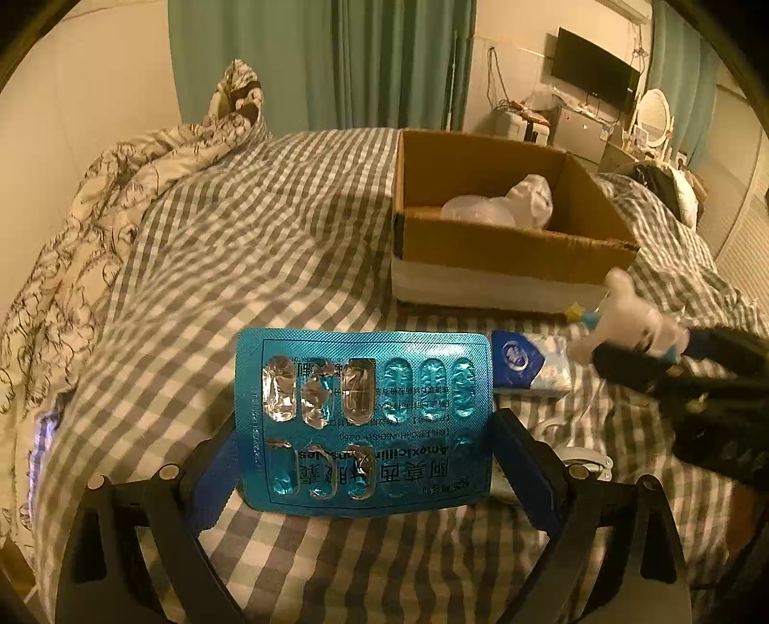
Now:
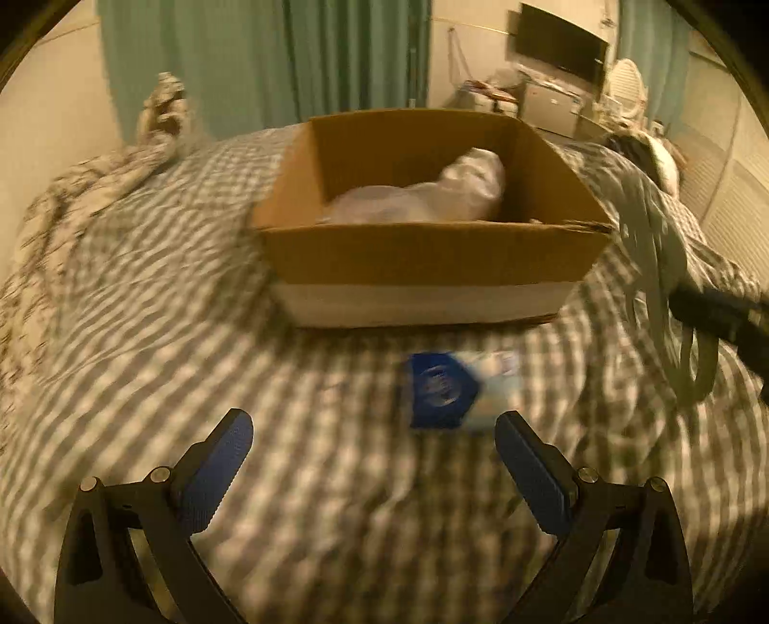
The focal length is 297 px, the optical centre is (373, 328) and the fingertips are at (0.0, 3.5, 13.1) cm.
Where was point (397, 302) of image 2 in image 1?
[481, 286]
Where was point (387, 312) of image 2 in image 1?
[472, 294]
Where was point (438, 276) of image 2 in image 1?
[518, 268]
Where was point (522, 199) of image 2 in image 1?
[566, 218]
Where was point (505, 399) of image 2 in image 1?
[559, 372]
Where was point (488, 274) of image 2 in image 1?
[552, 272]
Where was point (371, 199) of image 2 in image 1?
[469, 204]
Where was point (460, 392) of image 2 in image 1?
[529, 361]
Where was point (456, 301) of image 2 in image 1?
[523, 291]
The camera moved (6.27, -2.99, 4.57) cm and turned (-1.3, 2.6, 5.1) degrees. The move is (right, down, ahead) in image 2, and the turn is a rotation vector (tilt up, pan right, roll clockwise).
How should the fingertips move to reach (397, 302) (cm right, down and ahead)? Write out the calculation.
Same point in image 1: (481, 286)
Lens distortion: too large to triangulate
Depth ≈ 18.2 cm
Right of the camera = (x - centre x) * depth / focal length = (397 - 373) * 18.2 / 297 = 1.5 cm
Down from the camera = (y - centre y) * depth / focal length = (302 - 328) * 18.2 / 297 = -1.6 cm
From the fingertips = (right, down, depth) - fingertips = (1.5, -1.6, 18.2) - (0.0, 3.5, 13.1) = (1.5, -5.1, 5.1) cm
Would the fingertips close on that exact spot? no
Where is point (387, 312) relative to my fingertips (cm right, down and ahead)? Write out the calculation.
Same point in image 1: (472, 294)
Lens distortion: too large to triangulate
Depth ≈ 19.1 cm
Right of the camera = (x - centre x) * depth / focal length = (387 - 373) * 19.1 / 297 = 0.9 cm
Down from the camera = (y - centre y) * depth / focal length = (312 - 328) * 19.1 / 297 = -1.0 cm
From the fingertips = (right, down, depth) - fingertips = (0.9, -1.0, 19.1) - (0.0, 3.5, 13.1) = (0.9, -4.5, 6.0) cm
Would the fingertips close on that exact spot? no
